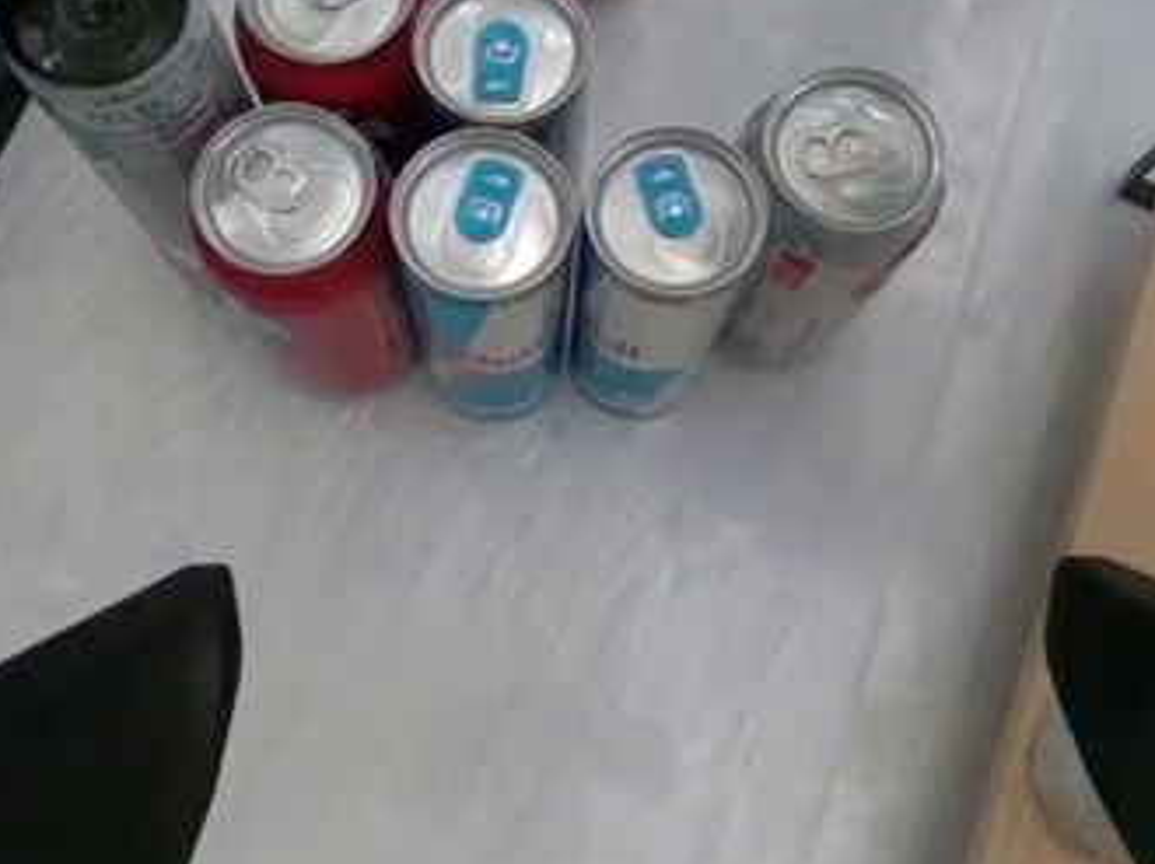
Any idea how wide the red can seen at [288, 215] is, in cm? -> About 5.4 cm.
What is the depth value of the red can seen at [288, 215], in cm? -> About 33.0 cm.
